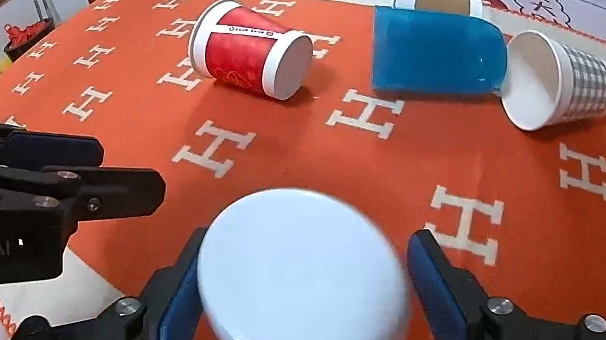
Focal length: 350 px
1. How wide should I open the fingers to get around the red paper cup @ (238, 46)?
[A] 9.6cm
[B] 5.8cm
B
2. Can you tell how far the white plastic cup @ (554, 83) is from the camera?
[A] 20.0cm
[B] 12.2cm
A
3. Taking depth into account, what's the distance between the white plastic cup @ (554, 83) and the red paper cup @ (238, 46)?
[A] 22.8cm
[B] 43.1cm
A
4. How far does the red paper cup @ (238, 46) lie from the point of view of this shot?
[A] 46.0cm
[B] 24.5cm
B
